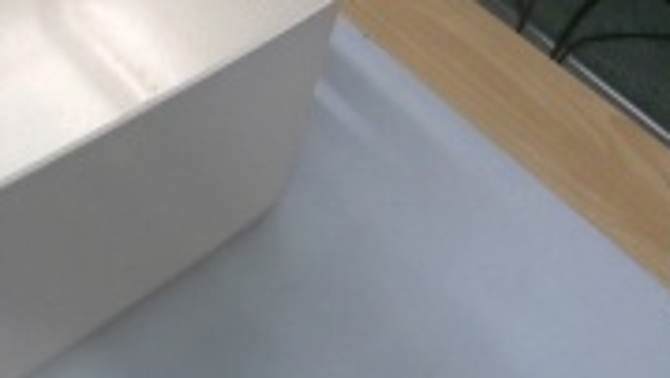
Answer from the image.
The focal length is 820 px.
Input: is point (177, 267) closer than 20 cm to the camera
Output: No
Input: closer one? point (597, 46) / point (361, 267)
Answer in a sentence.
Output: In the comparison between point (597, 46) and point (361, 267), the closer to the camera is point (361, 267).
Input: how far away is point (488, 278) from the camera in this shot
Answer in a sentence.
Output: Point (488, 278) is at a depth of 38.3 cm.
